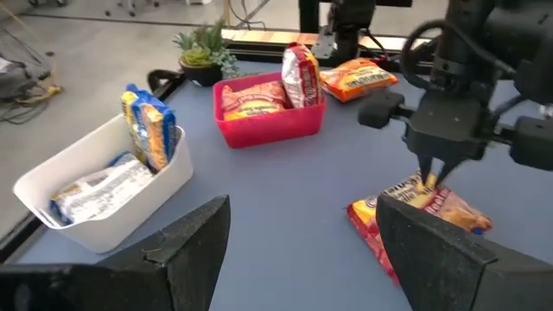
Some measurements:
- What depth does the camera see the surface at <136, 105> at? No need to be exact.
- Approximately 391 mm
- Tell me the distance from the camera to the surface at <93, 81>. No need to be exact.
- Approximately 2436 mm
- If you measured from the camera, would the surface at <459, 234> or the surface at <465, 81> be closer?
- The surface at <459, 234>
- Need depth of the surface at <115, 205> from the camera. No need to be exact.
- Approximately 379 mm
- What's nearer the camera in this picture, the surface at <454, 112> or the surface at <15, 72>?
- The surface at <454, 112>
